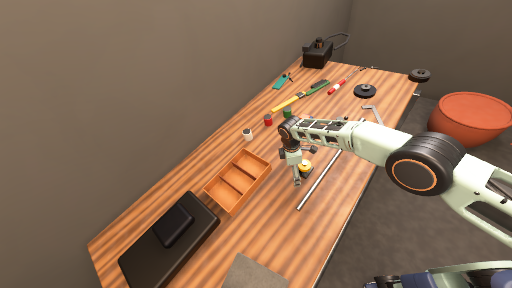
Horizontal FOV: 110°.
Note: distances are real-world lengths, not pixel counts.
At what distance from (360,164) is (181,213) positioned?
787 mm

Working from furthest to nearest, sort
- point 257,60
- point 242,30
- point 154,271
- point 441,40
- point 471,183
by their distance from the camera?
point 441,40 → point 257,60 → point 242,30 → point 154,271 → point 471,183

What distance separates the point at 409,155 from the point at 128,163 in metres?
0.962

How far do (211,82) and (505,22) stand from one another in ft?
7.255

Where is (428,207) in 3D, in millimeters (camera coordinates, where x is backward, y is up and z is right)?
(-1333, -468, 1270)

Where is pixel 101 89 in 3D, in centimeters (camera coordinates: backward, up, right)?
(-62.8, 18.9, -53.6)

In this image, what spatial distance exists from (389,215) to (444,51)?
1.595 m

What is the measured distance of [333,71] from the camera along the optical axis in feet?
4.253

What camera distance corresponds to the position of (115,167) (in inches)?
30.18

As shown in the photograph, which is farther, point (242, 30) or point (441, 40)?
point (441, 40)

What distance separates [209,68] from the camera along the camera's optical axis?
913 millimetres

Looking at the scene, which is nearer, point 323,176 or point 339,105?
point 323,176

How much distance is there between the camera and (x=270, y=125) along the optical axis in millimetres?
1062

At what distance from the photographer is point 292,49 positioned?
1.386 meters

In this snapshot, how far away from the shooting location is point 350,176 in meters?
0.782

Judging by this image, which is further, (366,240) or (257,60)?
(366,240)

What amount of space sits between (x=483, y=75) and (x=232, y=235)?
8.152ft

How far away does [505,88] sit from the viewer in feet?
5.157

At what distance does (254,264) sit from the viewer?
63.0 centimetres

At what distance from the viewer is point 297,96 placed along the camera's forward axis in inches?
45.85

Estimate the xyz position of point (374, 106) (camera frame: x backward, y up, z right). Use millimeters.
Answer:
(-1007, 209, 659)

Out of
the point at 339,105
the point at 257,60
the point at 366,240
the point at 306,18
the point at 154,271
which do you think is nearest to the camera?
the point at 154,271

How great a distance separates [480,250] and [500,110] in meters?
1.070
